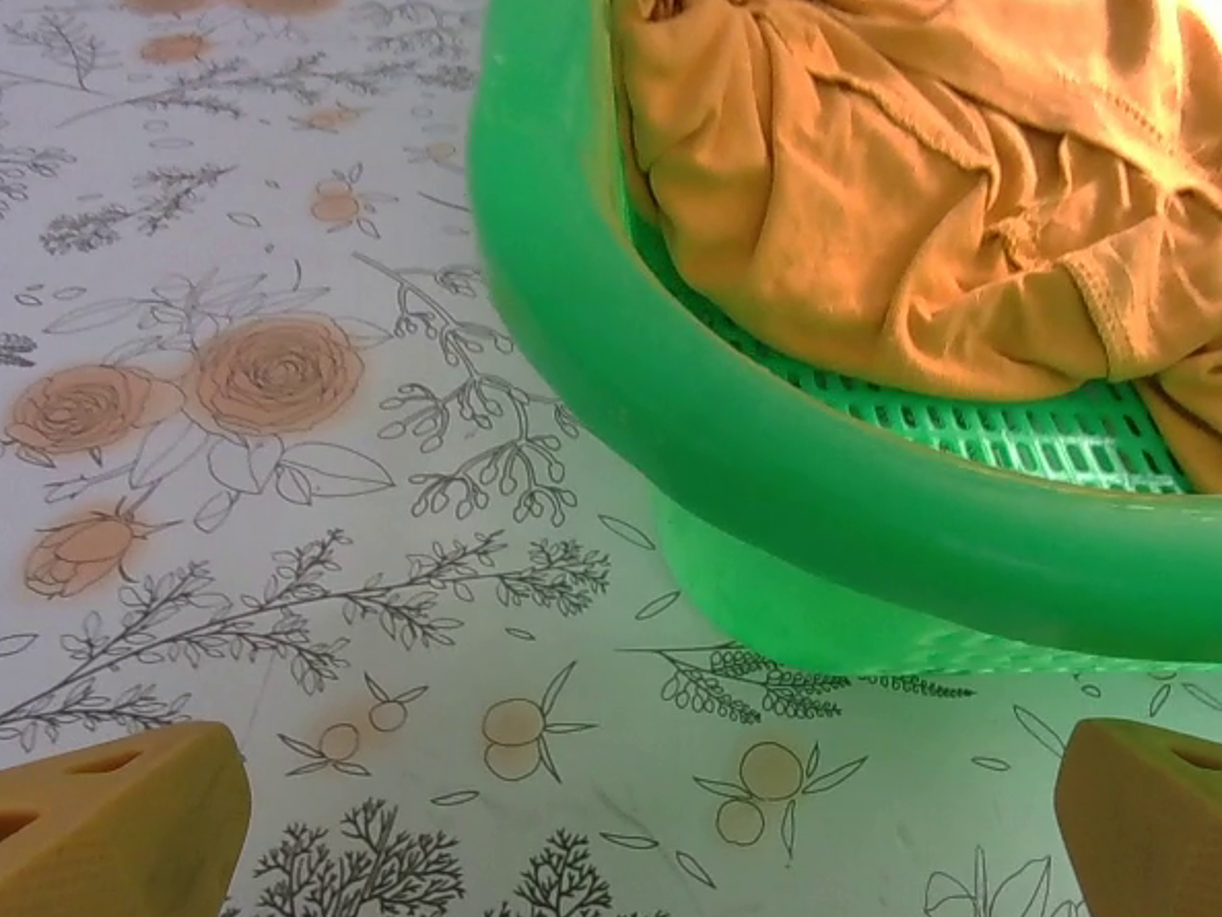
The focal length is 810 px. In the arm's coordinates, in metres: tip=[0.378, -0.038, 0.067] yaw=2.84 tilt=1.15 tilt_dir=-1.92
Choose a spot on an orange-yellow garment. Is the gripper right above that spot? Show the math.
Orange-yellow garment: pixel (893, 161)
Where the gripper would land: (620, 875)
Offset right in the image ≈ 0.064 m
Offset up in the image ≈ 0.158 m
Image right, in the arm's axes = (cos(yaw), sin(yaw)) = (cos(2.84), sin(2.84)) = (-0.955, 0.297)
Image up, in the arm's axes = (-sin(yaw), cos(yaw)) = (-0.297, -0.955)
Move = offset right · image right + offset up · image up = 0.064 · (-0.955, 0.297) + 0.158 · (-0.297, -0.955) = (-0.108, -0.132) m
Target = tip + move = (0.378, -0.038) + (-0.108, -0.132) = (0.270, -0.170) m
Length of the move = √((-0.108)² + (-0.132)²) = 0.171 m
Lined up (within 0.02 m)? 0.171 ≥ 0.02, so no
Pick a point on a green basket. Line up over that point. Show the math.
Green basket: pixel (810, 493)
Where the gripper would land: (620, 875)
Offset right in the image ≈ 0.012 m
Offset up in the image ≈ 0.013 m
Image right, in the arm's axes = (cos(yaw), sin(yaw)) = (cos(2.84), sin(2.84)) = (-0.955, 0.297)
Image up, in the arm's axes = (-sin(yaw), cos(yaw)) = (-0.297, -0.955)
Move = offset right · image right + offset up · image up = 0.012 · (-0.955, 0.297) + 0.013 · (-0.297, -0.955) = (-0.015, -0.009) m
Target = tip + move = (0.378, -0.038) + (-0.015, -0.009) = (0.363, -0.047) m
Length of the move = √((-0.015)² + (-0.009)²) = 0.017 m
Lined up to begin with (within 0.02 m)? 0.017 < 0.02, so yes
